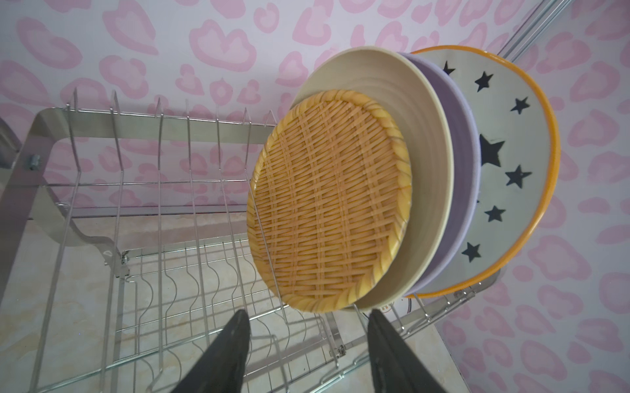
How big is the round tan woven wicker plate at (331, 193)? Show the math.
Real size: about 16.6 cm
Opposite edges: (319, 312), (339, 90)
Size in the image = sqrt((339 - 319)^2 + (312 - 90)^2) = 223 px
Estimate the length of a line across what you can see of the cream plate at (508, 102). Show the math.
Real size: about 15.3 cm
Opposite edges: (486, 52), (490, 274)
Size in the image = sqrt((490 - 486)^2 + (274 - 52)^2) = 222 px
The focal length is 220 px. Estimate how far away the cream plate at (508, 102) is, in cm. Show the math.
Distance from the camera = focal length * real size / size in the image = 220 * 15.3 / 222 = 15.2 cm
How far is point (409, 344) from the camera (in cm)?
56.1
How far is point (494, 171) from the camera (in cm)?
16.5
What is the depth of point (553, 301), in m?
0.47
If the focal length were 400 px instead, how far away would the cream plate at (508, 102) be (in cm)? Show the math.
Distance from the camera = focal length * real size / size in the image = 400 * 15.3 / 222 = 27.6 cm
